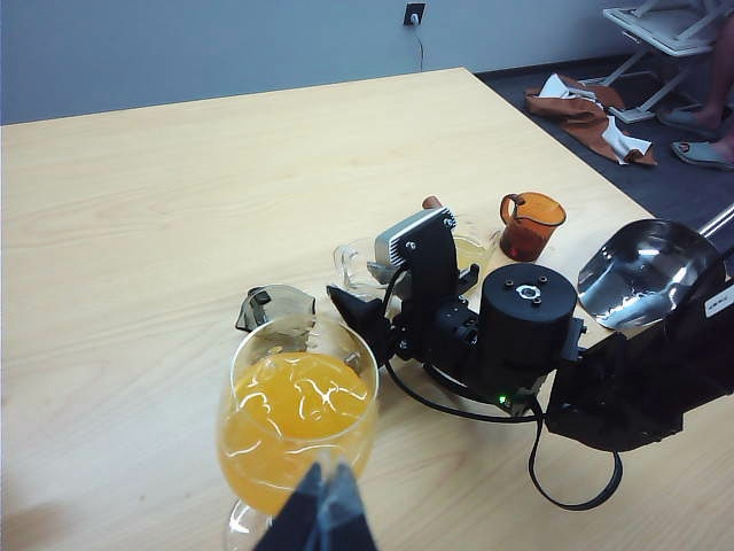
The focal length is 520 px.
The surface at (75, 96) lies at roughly 1689mm from the camera.
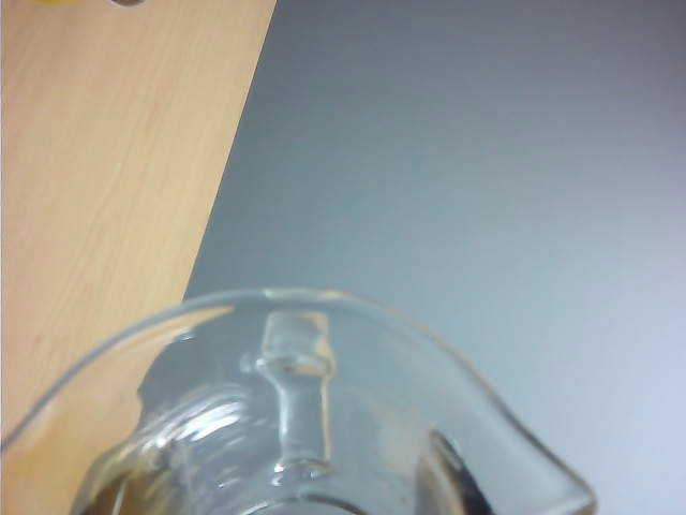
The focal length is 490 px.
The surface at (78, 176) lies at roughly 388mm from the camera.
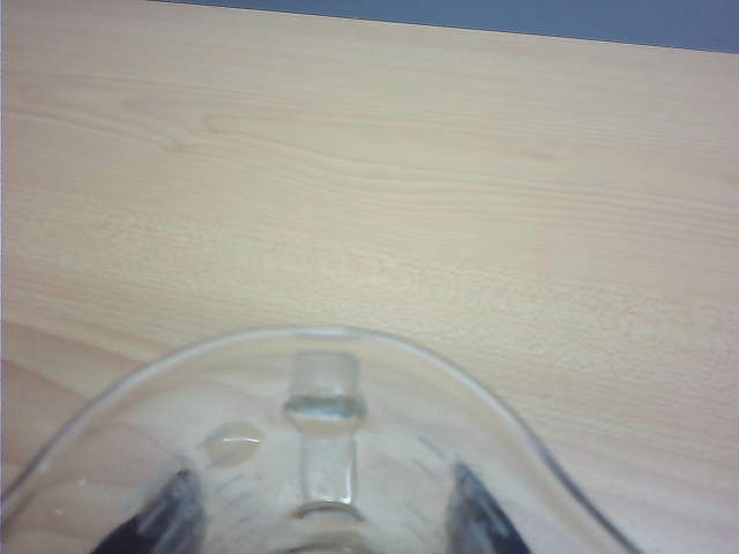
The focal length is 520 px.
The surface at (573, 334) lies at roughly 158mm from the camera.
